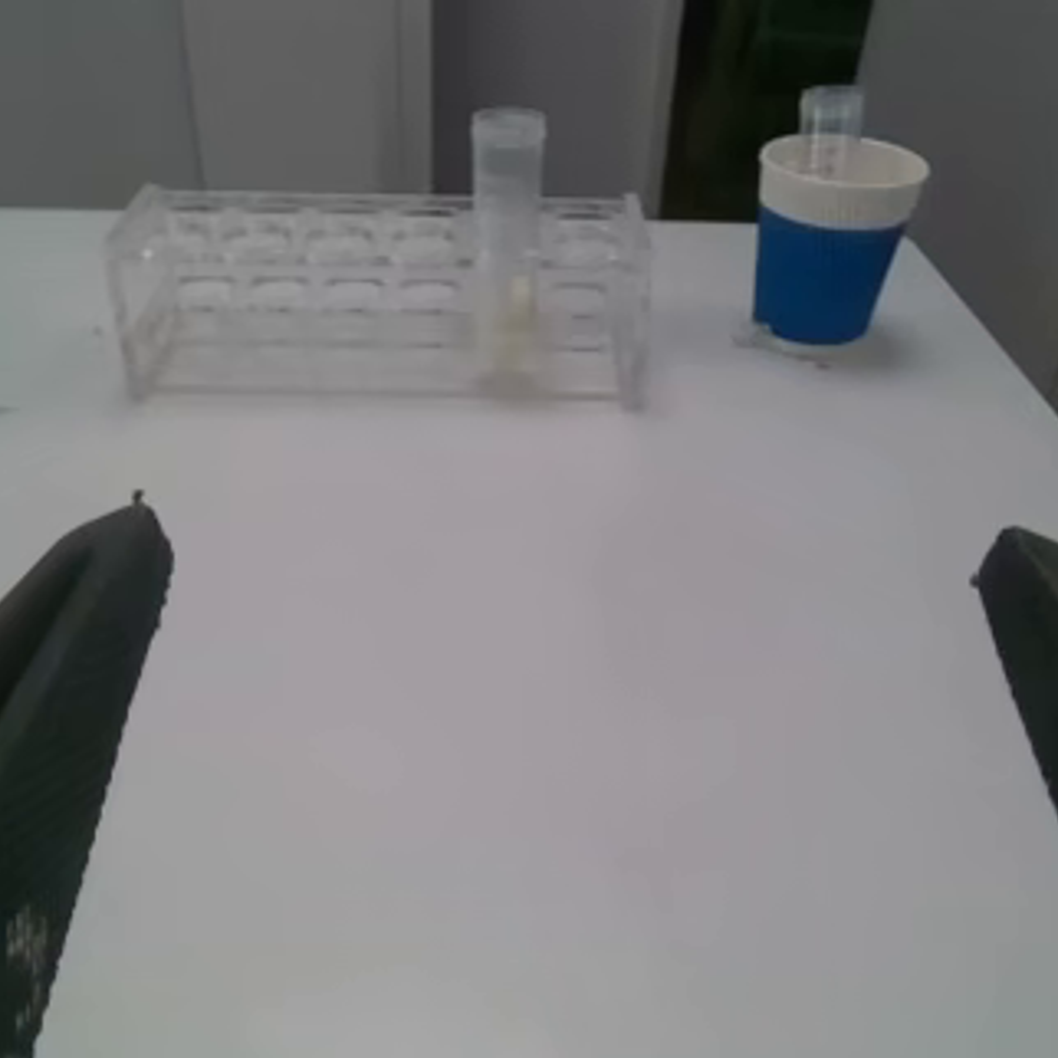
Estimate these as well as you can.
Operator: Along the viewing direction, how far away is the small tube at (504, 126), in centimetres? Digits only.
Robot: 44.6
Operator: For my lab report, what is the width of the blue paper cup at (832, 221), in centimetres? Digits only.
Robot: 6.2
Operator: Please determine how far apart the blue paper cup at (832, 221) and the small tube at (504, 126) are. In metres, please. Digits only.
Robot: 0.161
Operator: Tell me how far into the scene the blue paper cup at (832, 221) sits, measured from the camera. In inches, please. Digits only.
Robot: 19.4
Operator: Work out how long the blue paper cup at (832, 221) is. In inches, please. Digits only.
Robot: 3.6
